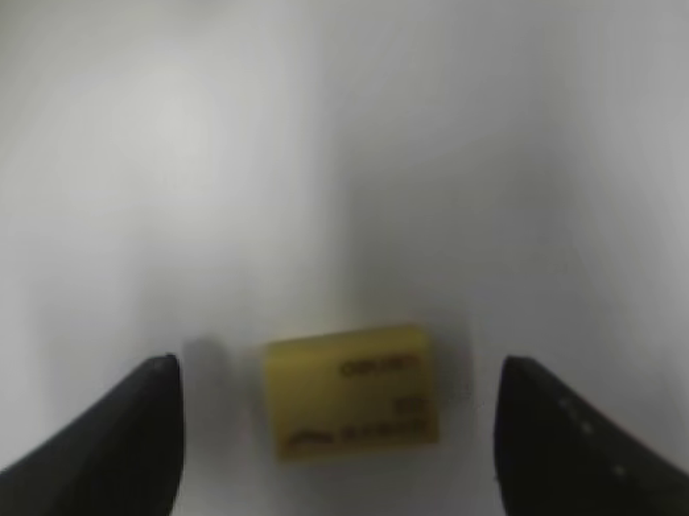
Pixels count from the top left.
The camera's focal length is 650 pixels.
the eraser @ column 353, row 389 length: 3.2cm.
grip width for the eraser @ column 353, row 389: 2.2cm.
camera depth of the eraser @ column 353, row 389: 12.3cm.
